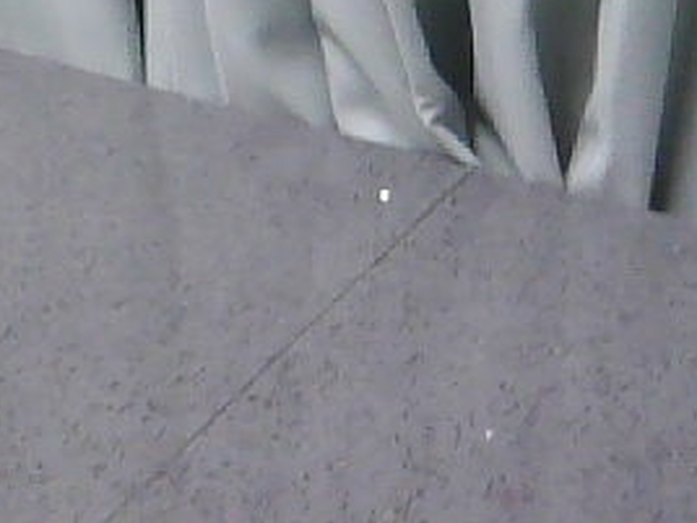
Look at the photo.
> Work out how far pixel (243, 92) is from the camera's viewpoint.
Approx. 66.8 centimeters
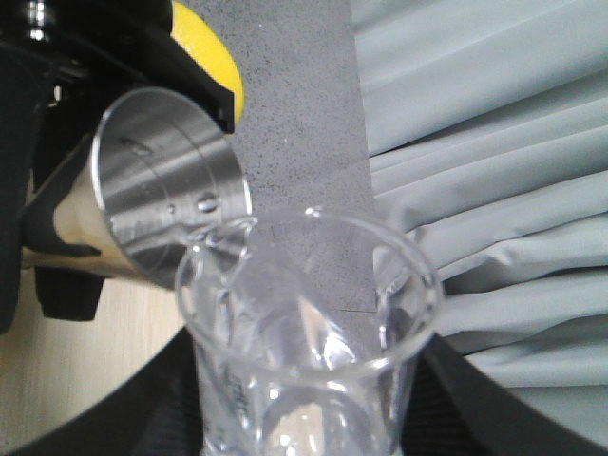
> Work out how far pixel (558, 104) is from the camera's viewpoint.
Approx. 52.0 centimeters
